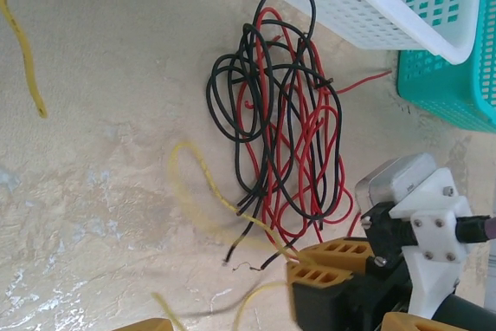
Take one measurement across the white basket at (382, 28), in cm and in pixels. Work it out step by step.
Physical size ≈ 13.0 cm
Edge pixels: (334, 32), (475, 32)
Size in the image = 475 − 334 = 141 px
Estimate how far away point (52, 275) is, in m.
0.201
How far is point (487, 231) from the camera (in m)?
0.135
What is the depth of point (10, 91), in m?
0.184
